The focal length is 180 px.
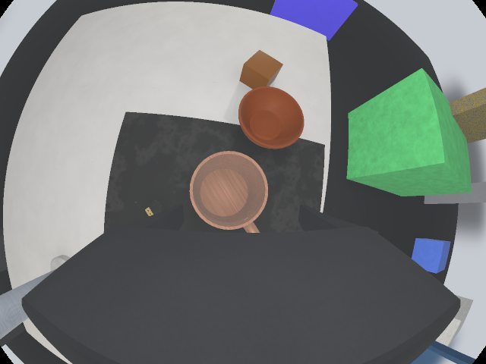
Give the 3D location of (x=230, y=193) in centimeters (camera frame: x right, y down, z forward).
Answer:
(-2.0, 1.8, 27.4)

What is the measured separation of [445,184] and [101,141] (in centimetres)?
163.3

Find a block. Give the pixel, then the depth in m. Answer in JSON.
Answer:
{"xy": [259, 71], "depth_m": 0.254}

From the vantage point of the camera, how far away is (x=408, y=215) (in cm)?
135.2

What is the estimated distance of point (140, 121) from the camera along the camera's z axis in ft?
0.865

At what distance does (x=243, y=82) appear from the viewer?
30.0cm

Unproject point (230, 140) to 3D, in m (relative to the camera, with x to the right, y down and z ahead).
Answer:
(-0.021, -0.066, 0.285)

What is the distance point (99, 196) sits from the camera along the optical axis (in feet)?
0.803

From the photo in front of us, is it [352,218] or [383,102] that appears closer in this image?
[383,102]

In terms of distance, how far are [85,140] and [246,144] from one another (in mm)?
304

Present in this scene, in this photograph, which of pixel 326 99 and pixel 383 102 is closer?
pixel 326 99

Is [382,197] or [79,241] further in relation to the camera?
[382,197]

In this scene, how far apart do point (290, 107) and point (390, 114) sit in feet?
3.427

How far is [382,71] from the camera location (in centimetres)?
148.7

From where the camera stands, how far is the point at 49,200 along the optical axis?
8.66 inches

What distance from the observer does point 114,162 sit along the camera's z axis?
25.1cm

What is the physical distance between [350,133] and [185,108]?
54.19 inches

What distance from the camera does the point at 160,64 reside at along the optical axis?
279mm

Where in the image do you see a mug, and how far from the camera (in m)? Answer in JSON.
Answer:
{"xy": [230, 191], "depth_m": 0.275}

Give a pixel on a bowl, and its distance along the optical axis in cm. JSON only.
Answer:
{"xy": [270, 117], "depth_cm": 29.6}
